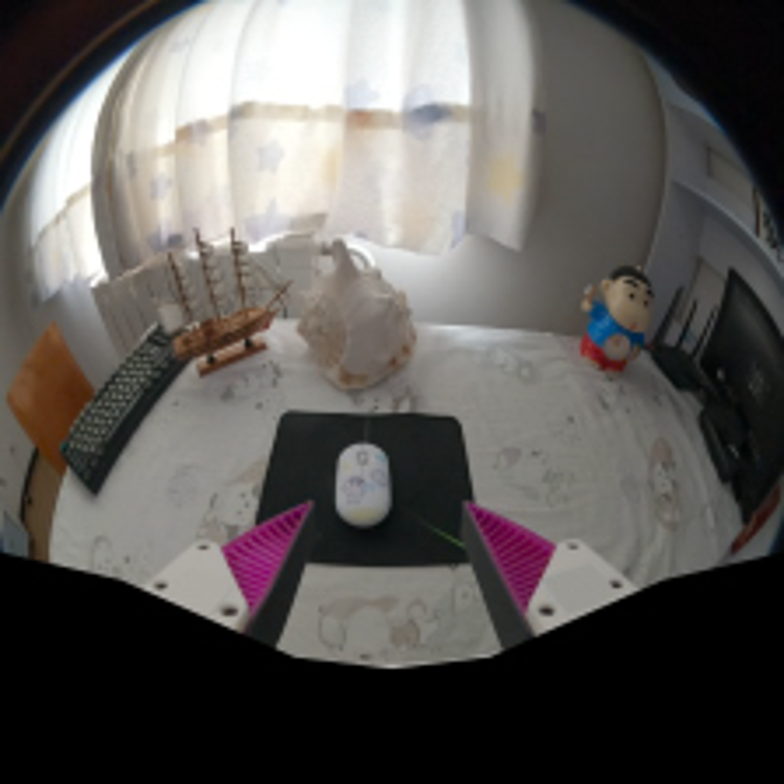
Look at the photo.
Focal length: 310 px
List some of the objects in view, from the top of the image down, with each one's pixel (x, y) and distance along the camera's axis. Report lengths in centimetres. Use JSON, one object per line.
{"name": "large conch shell", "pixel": [355, 323], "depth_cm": 40.8}
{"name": "cartoon boy figurine", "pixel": [617, 327], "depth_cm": 45.9}
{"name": "wooden model ship", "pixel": [229, 334], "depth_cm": 43.2}
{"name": "white computer mouse", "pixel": [362, 470], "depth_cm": 32.1}
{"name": "black mouse pad", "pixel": [432, 474], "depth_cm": 36.2}

